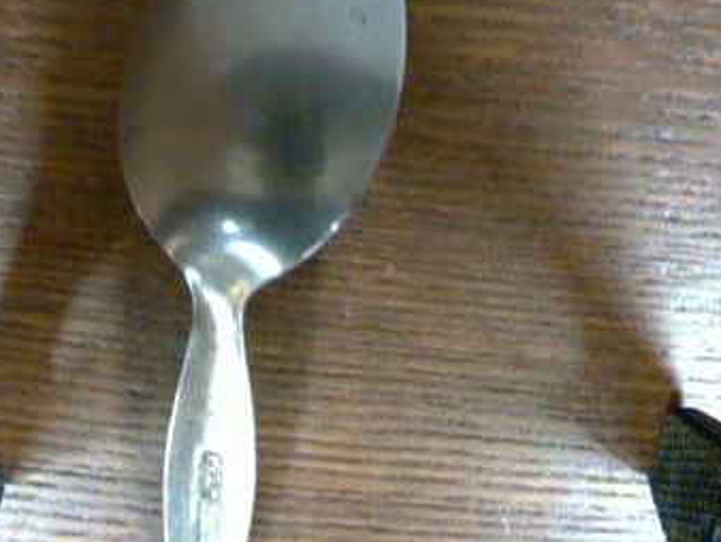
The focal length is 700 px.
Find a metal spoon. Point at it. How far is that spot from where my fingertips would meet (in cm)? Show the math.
Where the fingertips would meet: at (323, 449), depth ≈ 9.5 cm
Metal spoon: at (265, 75), depth ≈ 7.3 cm
Forward = object depth − fingertip depth = 7.3 − 9.5 = -2.2 cm
Right of the fingertips ≈ -0.6 cm
Down from the fingertips ≈ -4.7 cm
Total distance = √(forward² + right² + down²) = √((-2.2)² + (-0.6)² + (-4.7)²) = 5.2 cm
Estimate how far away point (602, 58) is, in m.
0.08
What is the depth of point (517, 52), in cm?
7.9
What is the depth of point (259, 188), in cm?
7.6
